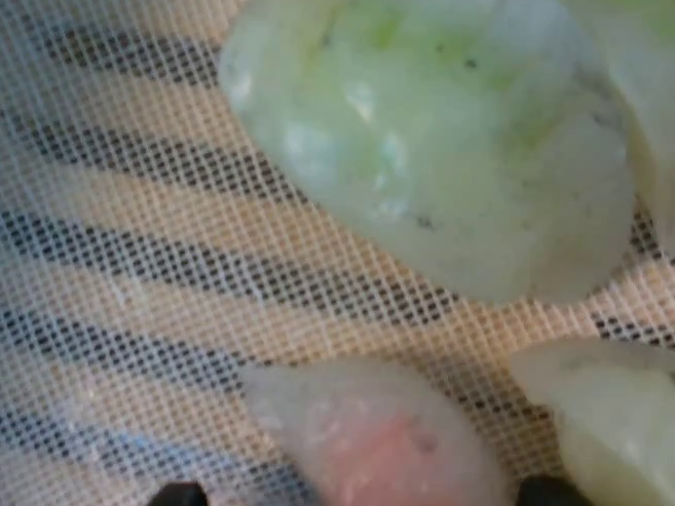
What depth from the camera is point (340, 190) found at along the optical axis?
0.103 m

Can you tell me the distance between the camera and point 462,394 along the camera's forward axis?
4.90 inches

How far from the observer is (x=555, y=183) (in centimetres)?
10.3

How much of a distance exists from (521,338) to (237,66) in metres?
0.051

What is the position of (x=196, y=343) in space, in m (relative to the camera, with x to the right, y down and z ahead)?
(-0.020, 0.013, 0.130)

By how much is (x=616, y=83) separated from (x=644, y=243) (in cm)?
2.5

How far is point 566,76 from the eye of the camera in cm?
10.3

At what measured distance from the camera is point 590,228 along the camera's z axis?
11.0 centimetres

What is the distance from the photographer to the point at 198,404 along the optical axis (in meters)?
0.130

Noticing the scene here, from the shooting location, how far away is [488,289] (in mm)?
110

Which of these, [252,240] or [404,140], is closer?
[404,140]

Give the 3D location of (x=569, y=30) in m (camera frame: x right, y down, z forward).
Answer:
(0.026, -0.024, 0.105)

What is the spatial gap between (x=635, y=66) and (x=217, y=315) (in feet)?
0.205

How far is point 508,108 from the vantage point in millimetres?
99

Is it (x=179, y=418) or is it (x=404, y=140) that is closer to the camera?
(x=404, y=140)

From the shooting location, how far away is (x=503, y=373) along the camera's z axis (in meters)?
0.124

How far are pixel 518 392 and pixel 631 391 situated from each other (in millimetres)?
19

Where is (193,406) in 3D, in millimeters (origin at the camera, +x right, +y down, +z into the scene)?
(-20, 22, 130)

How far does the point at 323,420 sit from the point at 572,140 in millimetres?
48

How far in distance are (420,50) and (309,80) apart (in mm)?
13

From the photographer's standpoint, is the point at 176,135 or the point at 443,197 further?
the point at 176,135
